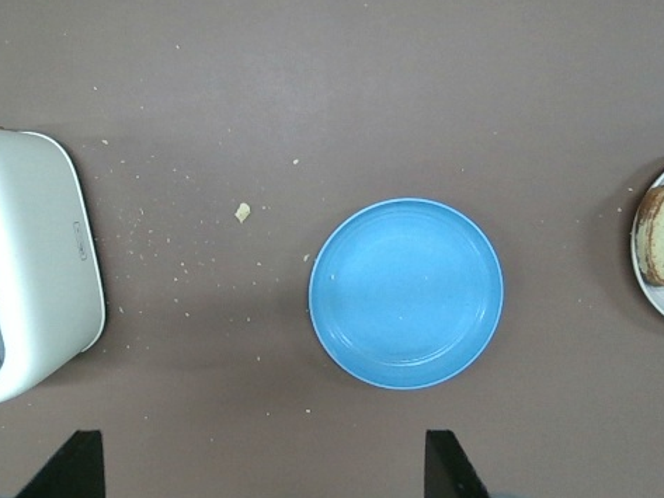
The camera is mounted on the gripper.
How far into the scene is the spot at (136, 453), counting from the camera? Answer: 0.586 m
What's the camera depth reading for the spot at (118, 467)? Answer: 0.587 m
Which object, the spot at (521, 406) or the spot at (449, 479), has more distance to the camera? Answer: the spot at (521, 406)
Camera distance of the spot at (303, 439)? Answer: 0.597 m
